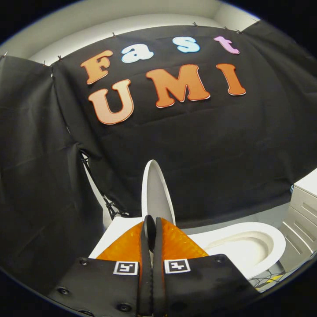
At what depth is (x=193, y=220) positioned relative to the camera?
130.4cm

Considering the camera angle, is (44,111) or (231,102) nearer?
(44,111)

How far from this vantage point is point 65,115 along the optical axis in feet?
2.925

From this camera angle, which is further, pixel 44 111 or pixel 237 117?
pixel 237 117

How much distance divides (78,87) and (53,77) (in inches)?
11.87

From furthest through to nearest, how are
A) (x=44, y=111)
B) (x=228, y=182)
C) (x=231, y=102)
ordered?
1. (x=228, y=182)
2. (x=231, y=102)
3. (x=44, y=111)

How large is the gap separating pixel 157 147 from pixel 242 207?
3.600 feet

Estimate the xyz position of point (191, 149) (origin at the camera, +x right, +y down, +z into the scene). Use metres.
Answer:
(0.240, -0.076, 1.021)

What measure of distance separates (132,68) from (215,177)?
44.97 inches

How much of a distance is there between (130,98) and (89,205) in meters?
1.007

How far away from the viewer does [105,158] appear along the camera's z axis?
1.137 m

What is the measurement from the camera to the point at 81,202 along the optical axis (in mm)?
958

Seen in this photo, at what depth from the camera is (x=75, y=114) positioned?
0.920 m

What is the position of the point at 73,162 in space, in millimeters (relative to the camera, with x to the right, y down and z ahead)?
(-644, 26, 961)

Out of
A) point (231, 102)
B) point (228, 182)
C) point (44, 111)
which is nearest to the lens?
point (44, 111)

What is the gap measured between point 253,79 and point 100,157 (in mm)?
1499

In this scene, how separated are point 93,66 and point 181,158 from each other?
42.30 inches

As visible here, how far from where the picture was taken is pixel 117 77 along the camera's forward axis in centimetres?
84.3

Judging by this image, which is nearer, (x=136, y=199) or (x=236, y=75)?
(x=236, y=75)

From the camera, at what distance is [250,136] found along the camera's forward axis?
37.87 inches

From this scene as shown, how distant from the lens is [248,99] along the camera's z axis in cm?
87.6

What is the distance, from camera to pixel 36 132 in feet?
2.166

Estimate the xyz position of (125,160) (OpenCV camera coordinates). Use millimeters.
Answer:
(-250, 16, 1084)
